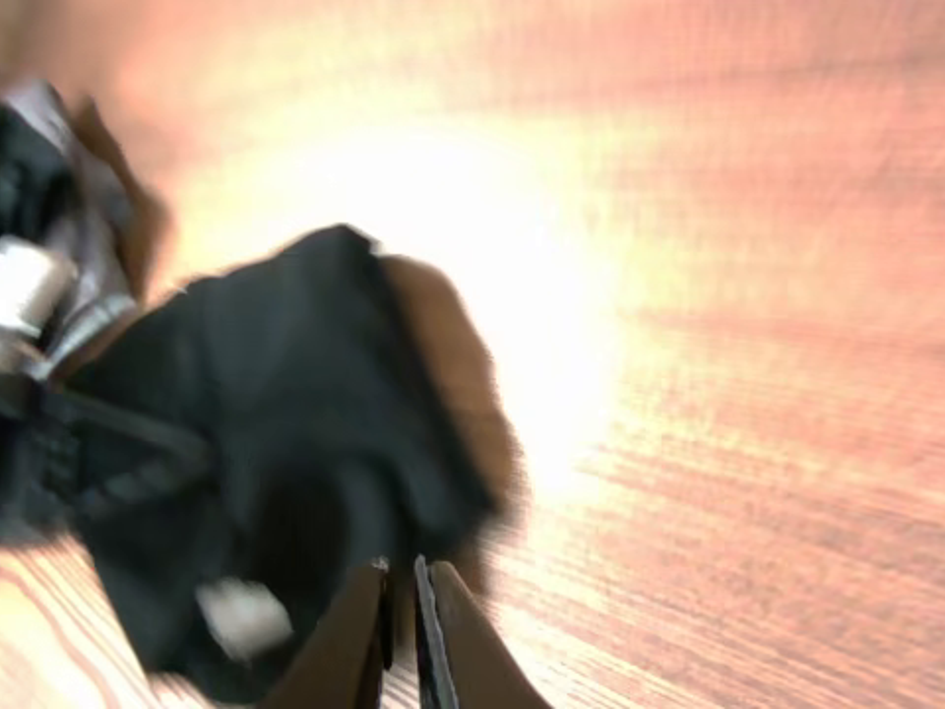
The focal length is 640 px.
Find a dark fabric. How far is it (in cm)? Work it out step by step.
Location: (272, 361)
Edge pixels: (90, 554), (434, 392)
Span in pixels = √((434 − 90)² + (554 − 392)²) = 380 px
Actual span ≈ 18.3 cm
Distance = focal length × actual span / span in pixels = 640 × 18.3 / 380 = 30.8 cm
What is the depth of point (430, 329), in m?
0.328
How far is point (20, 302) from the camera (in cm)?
29.7
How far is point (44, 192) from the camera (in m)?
0.451
